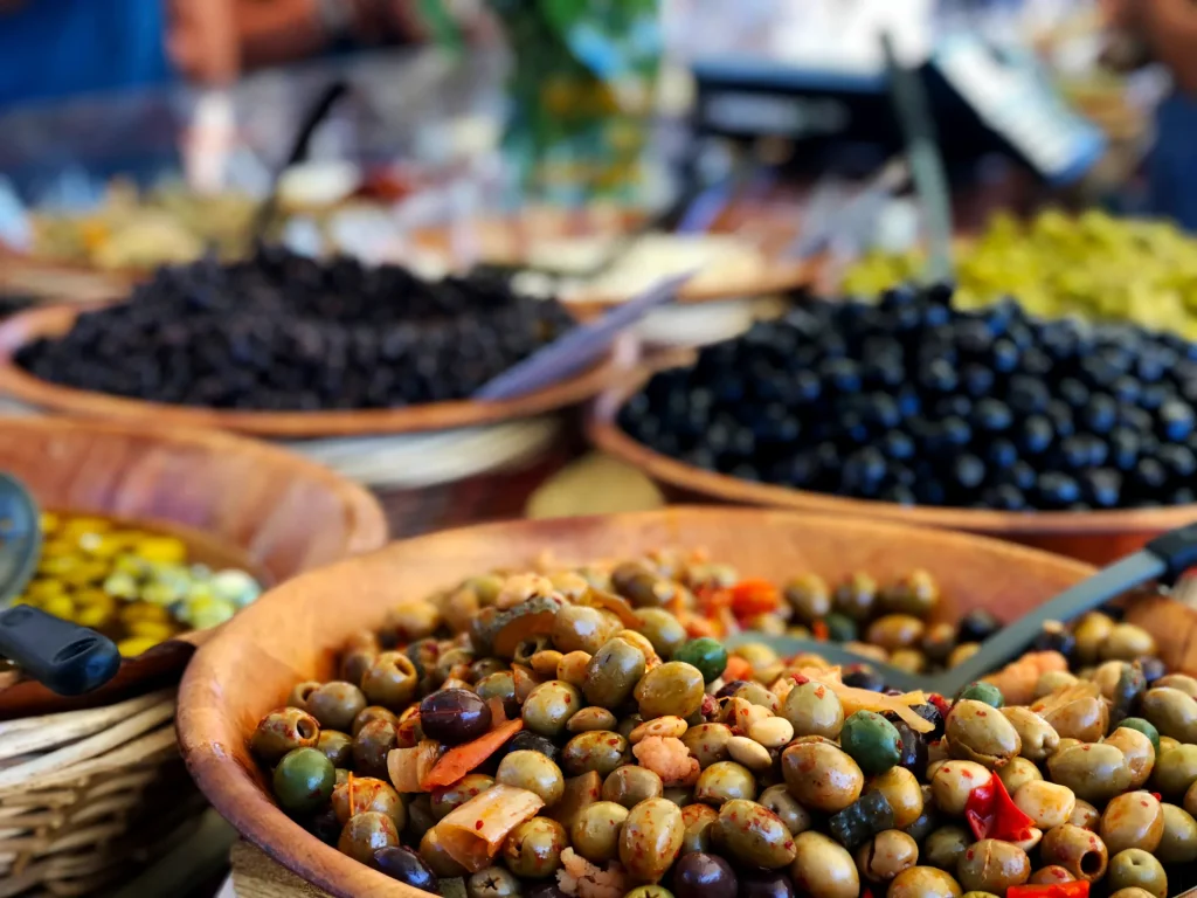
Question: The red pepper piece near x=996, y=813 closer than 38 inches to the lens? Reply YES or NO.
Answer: YES.

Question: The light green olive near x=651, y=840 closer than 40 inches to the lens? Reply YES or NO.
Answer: YES.

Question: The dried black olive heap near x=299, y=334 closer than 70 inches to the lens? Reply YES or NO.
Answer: YES.

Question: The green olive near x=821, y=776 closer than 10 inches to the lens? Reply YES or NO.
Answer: NO.

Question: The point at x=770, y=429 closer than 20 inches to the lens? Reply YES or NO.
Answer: NO.

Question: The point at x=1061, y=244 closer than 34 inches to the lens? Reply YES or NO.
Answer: NO.

